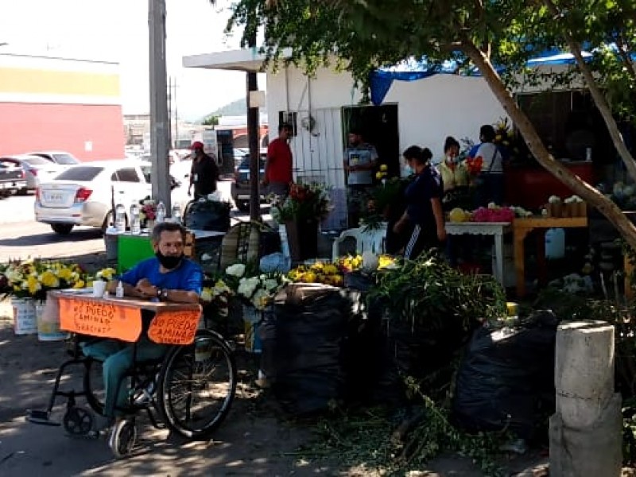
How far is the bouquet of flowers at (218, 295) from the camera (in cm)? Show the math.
Endpoints: (219, 278), (219, 316)
Actual size ≈ 29.9 cm
Apparent size = 316 - 278 = 38 px
Focal length ≈ 840 px
Depth = focal length × actual size / apparent size = 840 × 29.9 / 38 = 660.9 cm
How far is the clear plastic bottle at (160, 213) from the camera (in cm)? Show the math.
Endpoints: (161, 201), (160, 223)
Actual size ≈ 22.6 cm
Apparent size = √((161 - 160)² + (223 - 201)²) = 22 px
Depth = focal length × actual size / apparent size = 840 × 22.6 / 22 = 862.9 cm
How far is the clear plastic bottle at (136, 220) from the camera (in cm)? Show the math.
Endpoints: (134, 203), (135, 234)
Actual size ≈ 34.7 cm
Apparent size = √((135 - 134)² + (234 - 203)²) = 31 px
Depth = focal length × actual size / apparent size = 840 × 34.7 / 31 = 940.3 cm
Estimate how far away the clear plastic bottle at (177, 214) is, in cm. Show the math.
Endpoints: (175, 202), (177, 222)
Actual size ≈ 25.0 cm
Apparent size = √((177 - 175)² + (222 - 202)²) = 20 px
Depth = focal length × actual size / apparent size = 840 × 25.0 / 20 = 1050.0 cm
